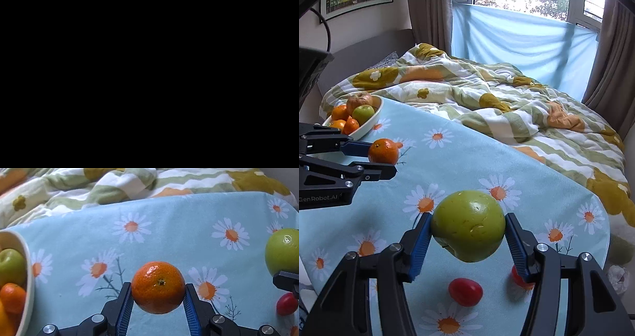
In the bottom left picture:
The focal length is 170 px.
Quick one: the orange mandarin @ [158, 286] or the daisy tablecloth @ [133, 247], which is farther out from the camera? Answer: Depth comparison of the daisy tablecloth @ [133, 247] and the orange mandarin @ [158, 286]: the farther is the daisy tablecloth.
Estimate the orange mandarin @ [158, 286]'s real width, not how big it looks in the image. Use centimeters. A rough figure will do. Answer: From the image, the width of the orange mandarin @ [158, 286] is estimated at 3 cm.
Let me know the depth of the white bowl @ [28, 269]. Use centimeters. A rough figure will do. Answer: The estimated depth of the white bowl @ [28, 269] from the camera is 15 cm.
